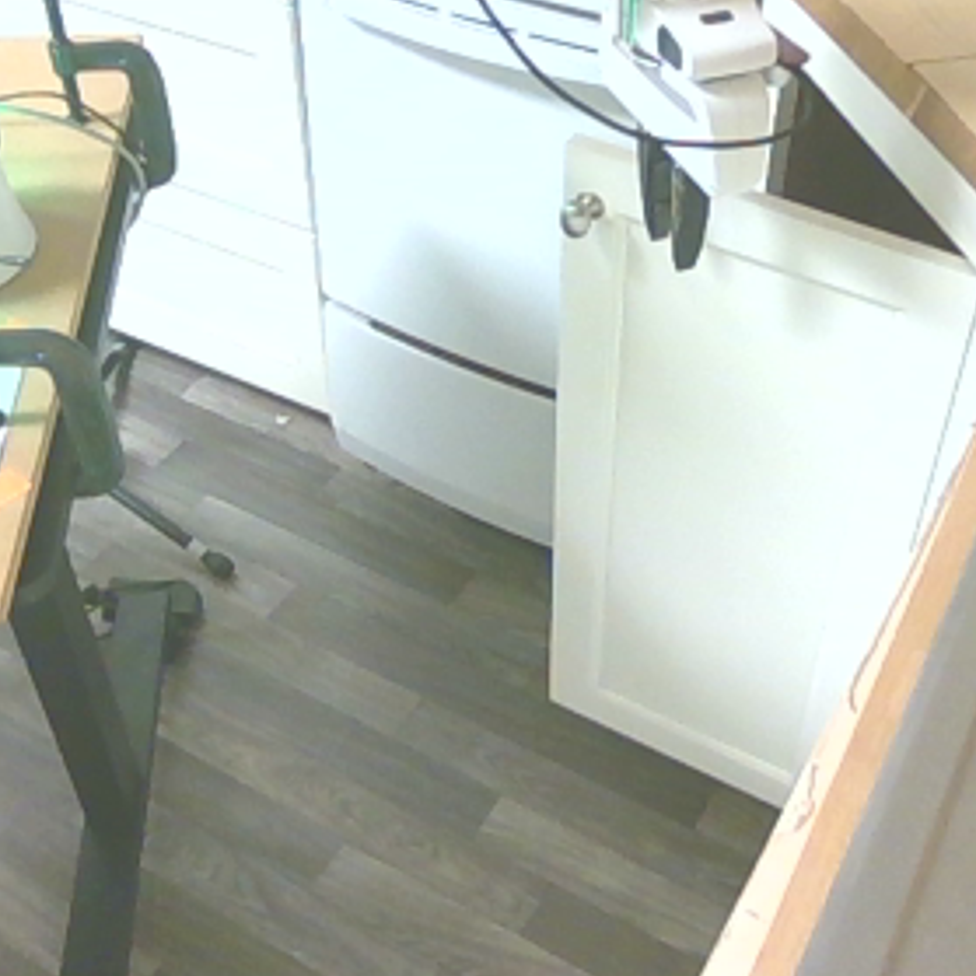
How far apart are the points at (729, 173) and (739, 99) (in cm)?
4.7
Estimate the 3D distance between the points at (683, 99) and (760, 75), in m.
0.059
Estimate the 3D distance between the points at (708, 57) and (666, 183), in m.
0.175
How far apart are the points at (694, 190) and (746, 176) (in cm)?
7.8
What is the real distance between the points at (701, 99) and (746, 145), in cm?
4.3
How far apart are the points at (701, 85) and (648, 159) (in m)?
0.146
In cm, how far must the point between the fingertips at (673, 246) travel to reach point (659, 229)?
1.8
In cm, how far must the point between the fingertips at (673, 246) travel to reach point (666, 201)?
3.4
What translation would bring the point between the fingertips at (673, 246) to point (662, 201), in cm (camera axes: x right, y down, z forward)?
-0.8, -3.3, -0.5
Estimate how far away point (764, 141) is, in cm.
87.7
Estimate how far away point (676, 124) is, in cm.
91.9
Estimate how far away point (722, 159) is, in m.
0.871
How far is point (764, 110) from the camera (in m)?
0.868
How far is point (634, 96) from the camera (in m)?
0.978
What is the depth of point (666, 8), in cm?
86.9
